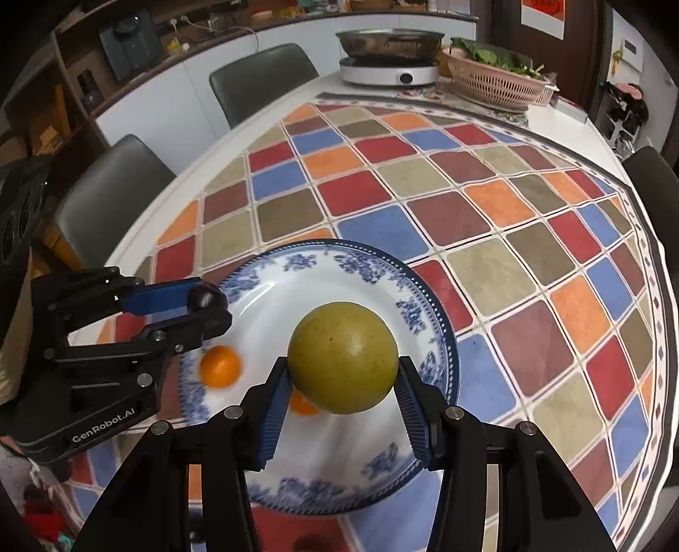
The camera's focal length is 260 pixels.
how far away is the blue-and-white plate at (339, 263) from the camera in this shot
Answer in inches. 8.5 in.
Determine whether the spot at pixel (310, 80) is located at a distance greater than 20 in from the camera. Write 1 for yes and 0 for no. 1
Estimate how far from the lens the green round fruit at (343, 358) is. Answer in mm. 97 mm.
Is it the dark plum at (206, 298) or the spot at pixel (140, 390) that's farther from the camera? The dark plum at (206, 298).
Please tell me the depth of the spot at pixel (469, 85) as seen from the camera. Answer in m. 0.357 m.
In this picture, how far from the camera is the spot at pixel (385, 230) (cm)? 24.1 cm.
